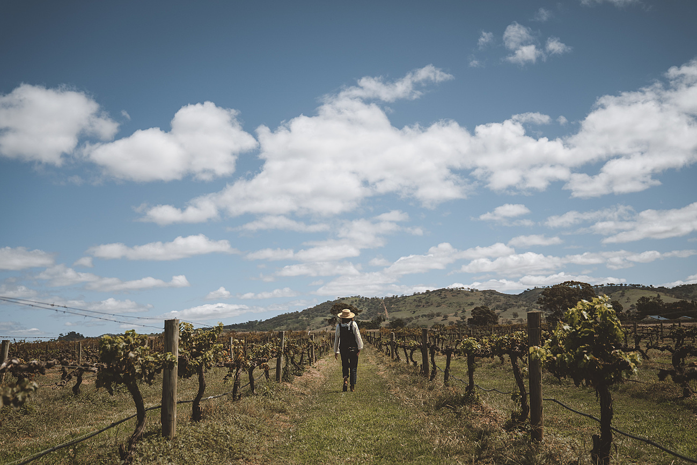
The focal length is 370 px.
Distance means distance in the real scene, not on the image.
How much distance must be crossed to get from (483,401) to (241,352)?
7.20 meters

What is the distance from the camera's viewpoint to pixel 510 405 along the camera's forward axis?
10.4 metres

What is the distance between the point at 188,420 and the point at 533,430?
6.94 meters

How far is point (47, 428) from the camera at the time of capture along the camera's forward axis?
9914mm

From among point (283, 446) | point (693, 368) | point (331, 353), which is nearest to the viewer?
point (693, 368)

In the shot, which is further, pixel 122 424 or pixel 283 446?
pixel 122 424

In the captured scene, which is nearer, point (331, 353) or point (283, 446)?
point (283, 446)

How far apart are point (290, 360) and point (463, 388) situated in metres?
9.72

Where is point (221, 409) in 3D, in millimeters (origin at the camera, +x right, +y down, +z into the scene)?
(-3033, 4229, 8789)

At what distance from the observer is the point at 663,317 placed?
227ft

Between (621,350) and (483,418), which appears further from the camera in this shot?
(483,418)

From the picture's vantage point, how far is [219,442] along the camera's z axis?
21.9ft

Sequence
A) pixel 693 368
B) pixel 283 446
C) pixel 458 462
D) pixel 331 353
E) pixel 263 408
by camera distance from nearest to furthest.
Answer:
pixel 693 368 < pixel 458 462 < pixel 283 446 < pixel 263 408 < pixel 331 353

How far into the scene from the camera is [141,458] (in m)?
5.81

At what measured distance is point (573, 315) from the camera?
5.62 m

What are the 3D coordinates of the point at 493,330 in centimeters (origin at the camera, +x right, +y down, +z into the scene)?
(2273, 1536, 5781)

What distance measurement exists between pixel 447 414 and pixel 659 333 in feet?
119

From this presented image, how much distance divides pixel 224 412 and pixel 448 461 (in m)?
5.22

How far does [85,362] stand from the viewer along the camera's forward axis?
24.5 metres

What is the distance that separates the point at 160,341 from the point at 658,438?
153 ft

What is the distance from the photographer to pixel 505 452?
20.0 ft

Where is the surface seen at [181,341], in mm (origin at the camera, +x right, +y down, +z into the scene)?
(-3721, 2435, 8219)

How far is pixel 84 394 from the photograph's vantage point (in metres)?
15.1
